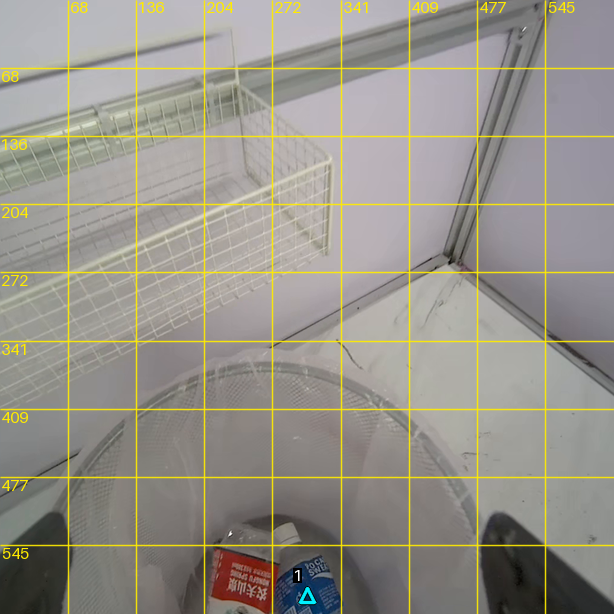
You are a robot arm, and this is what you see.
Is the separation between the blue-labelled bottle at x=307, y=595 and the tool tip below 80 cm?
Yes
